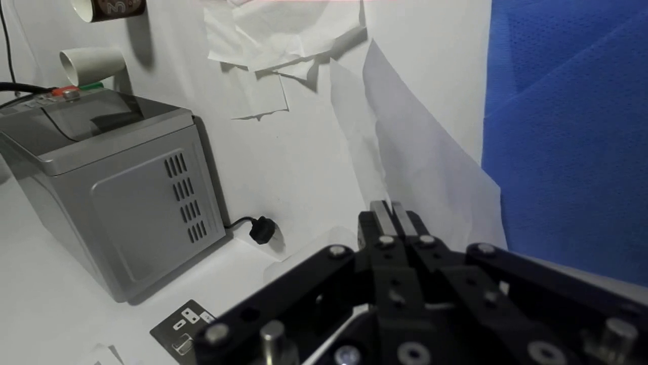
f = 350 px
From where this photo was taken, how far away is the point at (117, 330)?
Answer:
The camera sees the point at (117, 330) at a depth of 59.6 cm.
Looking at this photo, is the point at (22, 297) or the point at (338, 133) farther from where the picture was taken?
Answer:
Comparing how far the point at (22, 297) and the point at (338, 133) are from the camera, the farther is the point at (22, 297).
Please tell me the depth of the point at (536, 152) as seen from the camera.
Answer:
The point at (536, 152) has a depth from the camera of 30.3 cm.
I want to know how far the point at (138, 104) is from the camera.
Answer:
The image puts the point at (138, 104) at a depth of 69.3 cm.
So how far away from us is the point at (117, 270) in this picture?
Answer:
Seen from the camera, the point at (117, 270) lies at a depth of 58.3 cm.
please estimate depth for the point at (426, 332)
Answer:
The scene depth at the point at (426, 332) is 7.7 cm.
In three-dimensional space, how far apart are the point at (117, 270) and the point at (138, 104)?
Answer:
Taking depth into account, the point at (117, 270) and the point at (138, 104) are 32.4 cm apart.
